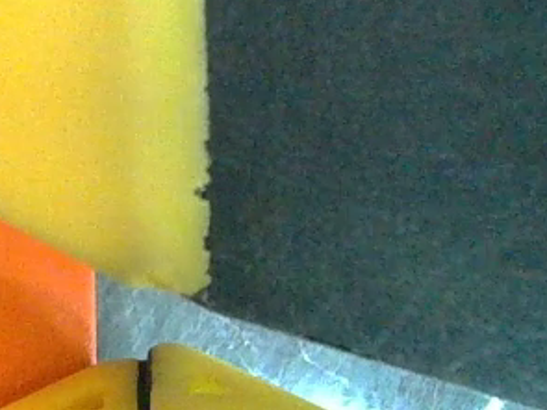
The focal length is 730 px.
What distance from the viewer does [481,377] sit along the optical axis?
49 millimetres

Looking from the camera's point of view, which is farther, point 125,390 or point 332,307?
point 125,390

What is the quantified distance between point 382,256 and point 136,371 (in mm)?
48

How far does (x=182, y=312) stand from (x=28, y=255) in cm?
3.0

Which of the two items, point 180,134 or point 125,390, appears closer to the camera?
point 180,134

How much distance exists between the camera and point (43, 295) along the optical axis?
8.5cm

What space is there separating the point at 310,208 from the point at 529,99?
0.01 m

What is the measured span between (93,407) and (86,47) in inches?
1.75

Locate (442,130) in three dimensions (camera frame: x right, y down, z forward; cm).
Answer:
(1.0, -0.4, 4.4)

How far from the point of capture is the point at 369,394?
149 millimetres

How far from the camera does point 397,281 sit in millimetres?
47

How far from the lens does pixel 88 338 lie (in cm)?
9.1

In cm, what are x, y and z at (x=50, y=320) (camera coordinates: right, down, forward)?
(-2.7, 1.4, 8.6)

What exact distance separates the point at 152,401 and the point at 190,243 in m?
0.04

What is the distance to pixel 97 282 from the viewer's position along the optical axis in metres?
0.09

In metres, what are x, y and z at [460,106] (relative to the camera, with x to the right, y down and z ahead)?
(0.010, -0.006, 0.043)

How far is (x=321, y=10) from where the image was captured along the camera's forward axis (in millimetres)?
43

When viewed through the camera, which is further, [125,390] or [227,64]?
[125,390]

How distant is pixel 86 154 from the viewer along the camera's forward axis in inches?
1.91

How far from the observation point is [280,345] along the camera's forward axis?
0.13 metres
